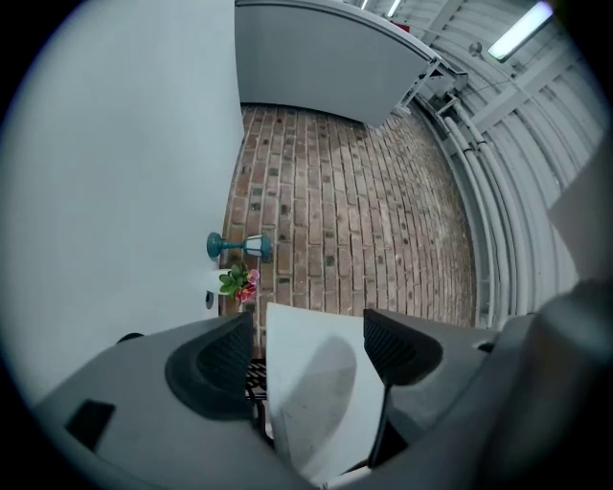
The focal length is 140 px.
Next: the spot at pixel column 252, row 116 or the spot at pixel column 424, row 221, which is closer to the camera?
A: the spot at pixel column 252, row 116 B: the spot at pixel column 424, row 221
A
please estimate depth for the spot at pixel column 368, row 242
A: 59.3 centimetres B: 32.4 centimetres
A
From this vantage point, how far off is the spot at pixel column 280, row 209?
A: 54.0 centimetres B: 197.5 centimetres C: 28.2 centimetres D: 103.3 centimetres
A
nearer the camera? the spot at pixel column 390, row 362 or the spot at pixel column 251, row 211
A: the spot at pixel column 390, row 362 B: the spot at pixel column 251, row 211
A
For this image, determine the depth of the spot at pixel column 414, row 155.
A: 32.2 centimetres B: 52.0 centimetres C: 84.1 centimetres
C
